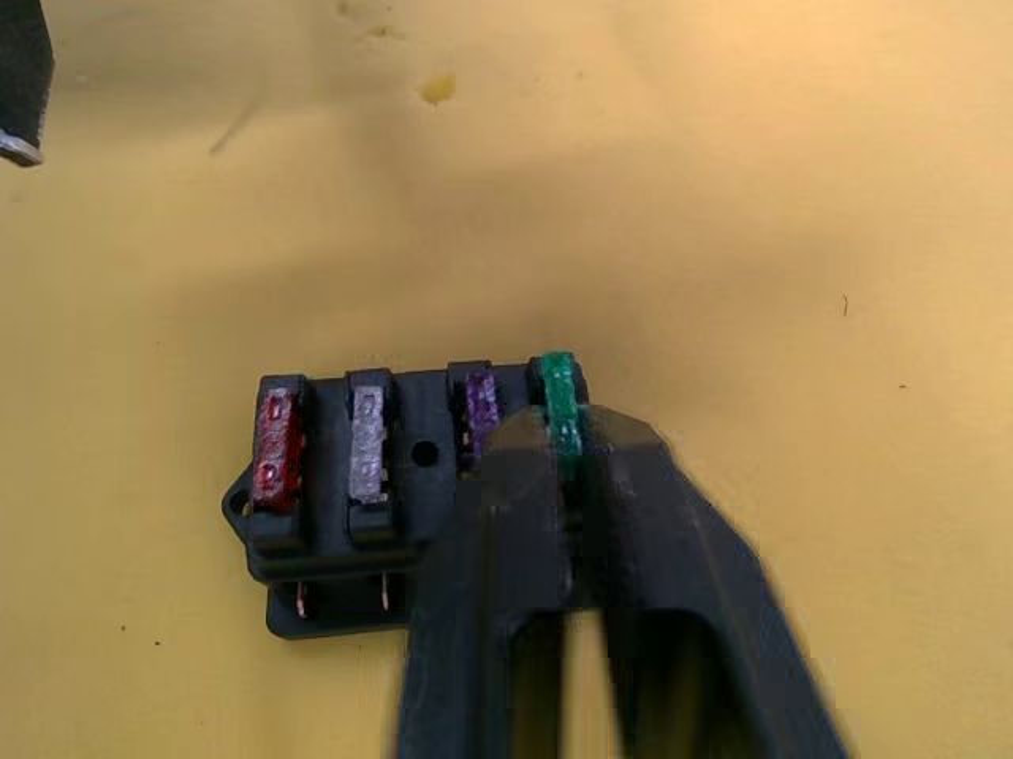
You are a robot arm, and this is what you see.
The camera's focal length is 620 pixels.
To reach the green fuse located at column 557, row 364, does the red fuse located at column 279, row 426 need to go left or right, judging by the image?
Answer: Right
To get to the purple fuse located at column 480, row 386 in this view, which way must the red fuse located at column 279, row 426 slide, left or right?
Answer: Right
